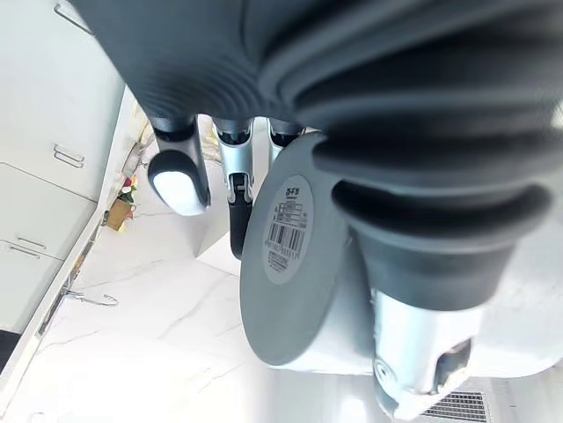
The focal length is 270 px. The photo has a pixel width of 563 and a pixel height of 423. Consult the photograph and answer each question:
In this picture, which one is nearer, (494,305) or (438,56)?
(438,56)

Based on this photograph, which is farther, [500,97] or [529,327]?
[529,327]

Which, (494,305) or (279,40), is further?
(494,305)

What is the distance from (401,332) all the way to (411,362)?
0.035 ft

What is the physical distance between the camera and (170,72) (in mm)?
68

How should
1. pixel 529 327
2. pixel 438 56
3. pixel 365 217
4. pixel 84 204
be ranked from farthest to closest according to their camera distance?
pixel 84 204 → pixel 529 327 → pixel 365 217 → pixel 438 56

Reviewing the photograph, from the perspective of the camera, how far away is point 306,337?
0.276 feet

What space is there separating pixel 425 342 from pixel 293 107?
0.070 meters

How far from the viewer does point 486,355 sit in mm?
91

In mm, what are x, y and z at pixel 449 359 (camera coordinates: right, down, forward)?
(45, 39, 74)

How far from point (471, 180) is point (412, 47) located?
0.025 m

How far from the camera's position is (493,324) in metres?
0.086

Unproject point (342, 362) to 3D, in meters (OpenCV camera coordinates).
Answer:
(0.017, 0.046, 0.085)

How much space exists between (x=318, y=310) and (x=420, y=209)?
0.147ft

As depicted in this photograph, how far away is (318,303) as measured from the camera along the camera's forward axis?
84mm

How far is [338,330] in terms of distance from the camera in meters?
0.081

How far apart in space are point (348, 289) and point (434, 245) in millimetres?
31

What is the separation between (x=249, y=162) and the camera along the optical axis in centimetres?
15.9

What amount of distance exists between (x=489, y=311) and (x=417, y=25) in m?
0.084

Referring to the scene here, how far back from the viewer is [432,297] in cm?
6.3

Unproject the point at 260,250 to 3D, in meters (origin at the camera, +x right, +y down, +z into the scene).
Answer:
(-0.013, 0.015, 0.124)

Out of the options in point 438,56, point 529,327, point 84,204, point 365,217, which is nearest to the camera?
point 438,56

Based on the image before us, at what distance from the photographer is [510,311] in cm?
8.5
